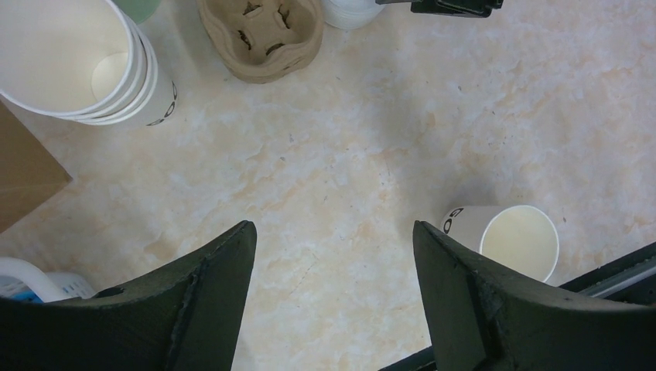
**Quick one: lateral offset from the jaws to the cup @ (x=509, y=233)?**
0.203 m right.

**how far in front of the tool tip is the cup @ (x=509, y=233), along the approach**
About 0.124 m.

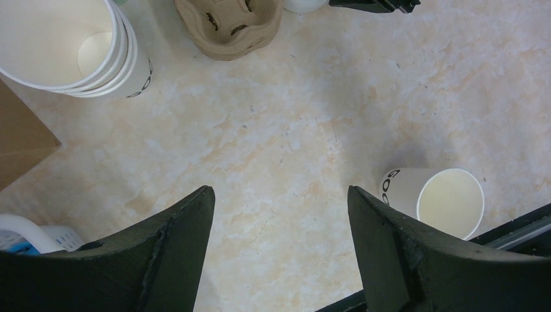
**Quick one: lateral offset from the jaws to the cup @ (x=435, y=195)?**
0.213 m right.

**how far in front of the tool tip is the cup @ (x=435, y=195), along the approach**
About 0.125 m.

